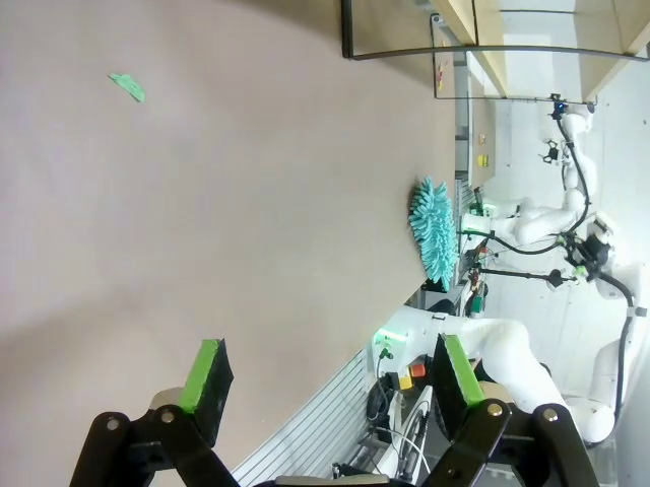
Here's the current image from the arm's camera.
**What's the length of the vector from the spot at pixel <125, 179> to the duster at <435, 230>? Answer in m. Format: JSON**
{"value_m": 0.601}

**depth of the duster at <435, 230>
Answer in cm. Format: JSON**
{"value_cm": 70.0}

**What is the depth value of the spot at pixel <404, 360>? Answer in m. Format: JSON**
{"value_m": 0.957}

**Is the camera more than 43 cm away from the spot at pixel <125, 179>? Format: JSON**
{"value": false}

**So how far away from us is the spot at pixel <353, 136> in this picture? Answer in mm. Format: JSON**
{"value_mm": 449}

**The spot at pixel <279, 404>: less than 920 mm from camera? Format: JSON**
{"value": true}

